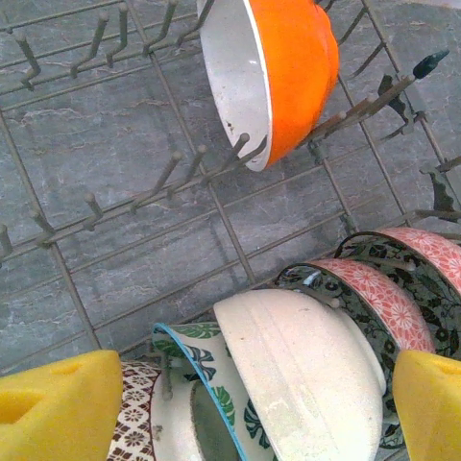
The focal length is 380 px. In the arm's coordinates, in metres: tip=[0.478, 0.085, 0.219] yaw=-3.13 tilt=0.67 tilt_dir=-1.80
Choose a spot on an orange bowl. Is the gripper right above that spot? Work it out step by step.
Orange bowl: pixel (271, 50)
Going straight down, the gripper lands at: (226, 340)
Gap right in the picture ~ 0.014 m
Gap up in the picture ~ 0.127 m
Picture right, in the arm's axes = (cos(yaw), sin(yaw)) = (cos(-3.13), sin(-3.13)) = (-1.000, -0.012)
Picture up, in the arm's axes = (-sin(yaw), cos(yaw)) = (0.012, -1.000)
Move = gap right * picture right + gap up * picture up = 0.014 * (-1.000, -0.012) + 0.127 * (0.012, -1.000) = (-0.012, -0.127) m
Target = tip + move = (0.478, 0.085) + (-0.012, -0.127) = (0.466, -0.042) m
Length of the move = sqrt((-0.012)**2 + (-0.127)**2) = 0.128 m
Lined up (within 0.02 m)? 0.128 >= 0.02, so no
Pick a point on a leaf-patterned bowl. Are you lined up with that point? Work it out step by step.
Leaf-patterned bowl: pixel (452, 287)
Going straight down, the gripper lands at: (226, 340)
Gap right in the picture ~ 0.103 m
Gap up in the picture ~ 0.023 m
Picture right, in the arm's axes = (cos(yaw), sin(yaw)) = (cos(-3.13), sin(-3.13)) = (-1.000, -0.012)
Picture up, in the arm's axes = (-sin(yaw), cos(yaw)) = (0.012, -1.000)
Move = gap right * picture right + gap up * picture up = 0.103 * (-1.000, -0.012) + 0.023 * (0.012, -1.000) = (-0.103, -0.024) m
Target = tip + move = (0.478, 0.085) + (-0.103, -0.024) = (0.375, 0.061) m
Length of the move = sqrt((-0.103)**2 + (-0.024)**2) = 0.106 m
Lined up (within 0.02 m)? 0.106 >= 0.02, so no
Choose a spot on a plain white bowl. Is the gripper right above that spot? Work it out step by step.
Plain white bowl: pixel (309, 370)
Going straight down, the gripper lands at: (226, 340)
Gap right in the picture ~ 0.035 m
Gap up in the picture ~ -0.011 m
Picture right, in the arm's axes = (cos(yaw), sin(yaw)) = (cos(-3.13), sin(-3.13)) = (-1.000, -0.012)
Picture up, in the arm's axes = (-sin(yaw), cos(yaw)) = (0.012, -1.000)
Move = gap right * picture right + gap up * picture up = 0.035 * (-1.000, -0.012) + (-0.011) * (0.012, -1.000) = (-0.035, 0.011) m
Target = tip + move = (0.478, 0.085) + (-0.035, 0.011) = (0.443, 0.096) m
Length of the move = sqrt((-0.035)**2 + 0.011**2) = 0.037 m
Lined up (within 0.02 m)? 0.037 >= 0.02, so no
